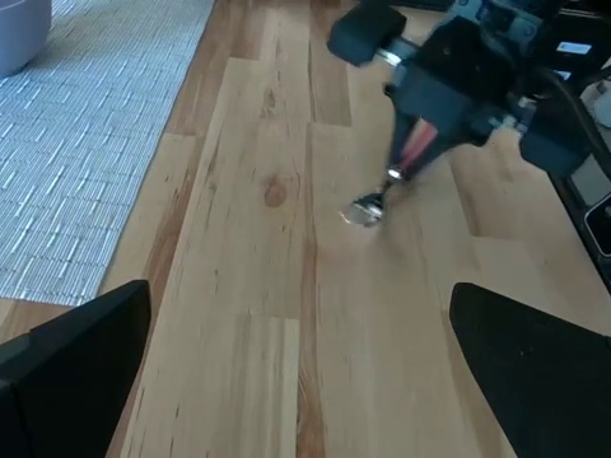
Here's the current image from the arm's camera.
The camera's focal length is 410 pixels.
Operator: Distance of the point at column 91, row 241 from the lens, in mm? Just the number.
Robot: 273
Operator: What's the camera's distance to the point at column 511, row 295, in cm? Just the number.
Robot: 30.5
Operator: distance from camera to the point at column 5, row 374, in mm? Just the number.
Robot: 56
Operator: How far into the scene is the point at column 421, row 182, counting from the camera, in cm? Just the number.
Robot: 37.0
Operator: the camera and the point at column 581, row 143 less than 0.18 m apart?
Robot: No.
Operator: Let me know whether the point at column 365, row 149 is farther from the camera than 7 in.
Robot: Yes.
